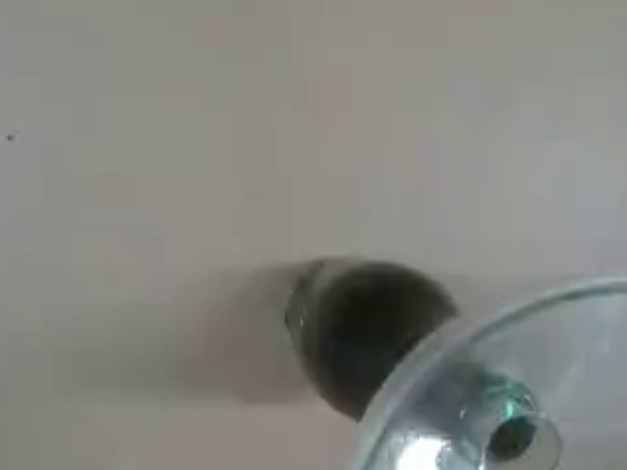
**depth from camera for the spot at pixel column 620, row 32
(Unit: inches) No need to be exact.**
21 in

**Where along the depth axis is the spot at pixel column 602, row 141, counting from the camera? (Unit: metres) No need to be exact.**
0.54 m

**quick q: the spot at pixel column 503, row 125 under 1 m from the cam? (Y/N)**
Y

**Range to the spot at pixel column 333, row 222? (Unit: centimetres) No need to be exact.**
52 cm

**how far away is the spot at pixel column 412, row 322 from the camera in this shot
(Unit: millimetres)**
342 mm

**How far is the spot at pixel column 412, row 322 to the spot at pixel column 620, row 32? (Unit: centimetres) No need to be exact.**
32 cm

